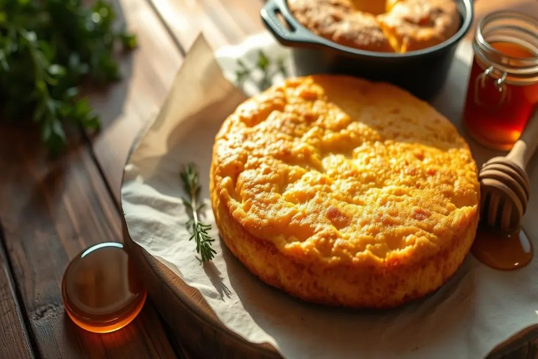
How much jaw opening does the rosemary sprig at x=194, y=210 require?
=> 1.9 centimeters
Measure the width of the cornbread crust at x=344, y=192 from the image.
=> 19.4 centimeters
